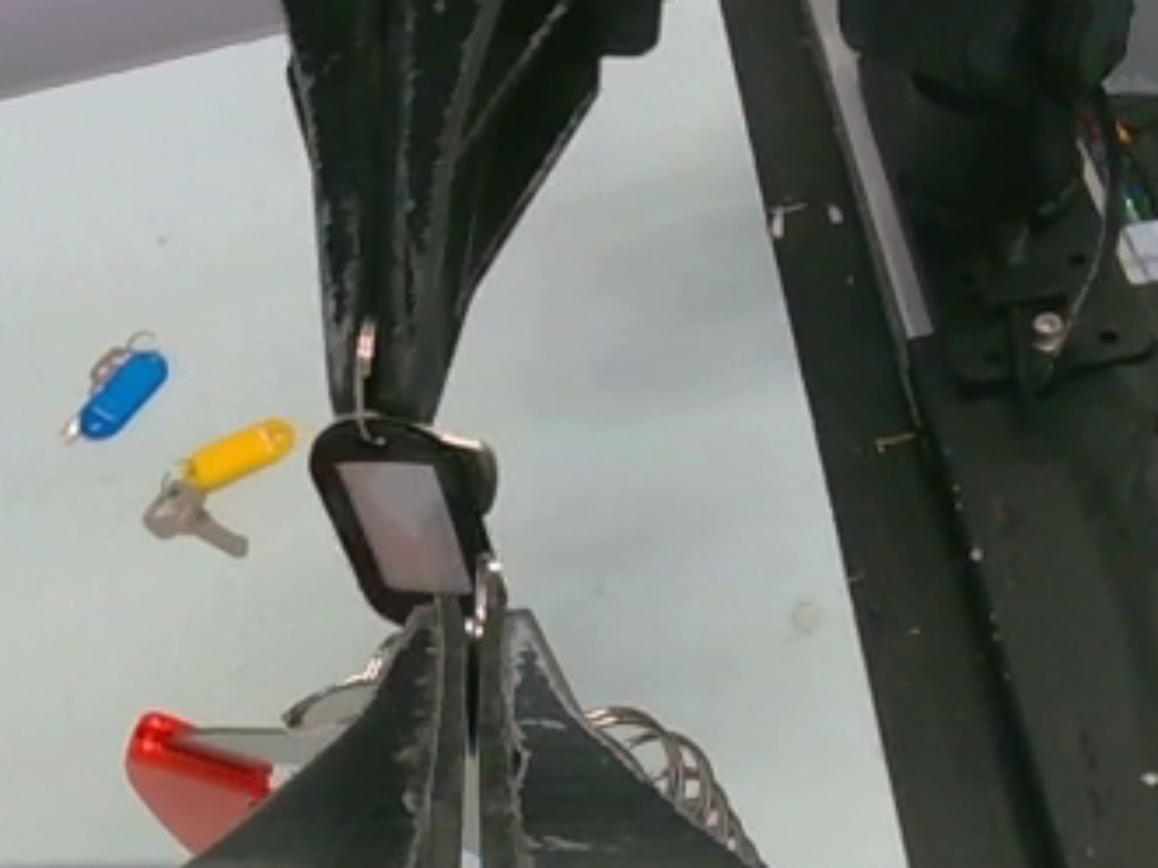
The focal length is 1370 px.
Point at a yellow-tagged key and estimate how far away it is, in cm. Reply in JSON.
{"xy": [260, 446], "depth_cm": 56.6}
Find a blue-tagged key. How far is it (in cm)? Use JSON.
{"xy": [131, 376], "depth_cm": 61.0}
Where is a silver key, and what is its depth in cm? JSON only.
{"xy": [176, 516], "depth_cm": 55.7}
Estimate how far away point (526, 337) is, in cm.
57.1
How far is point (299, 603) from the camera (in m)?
0.516
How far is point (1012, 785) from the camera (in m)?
0.414
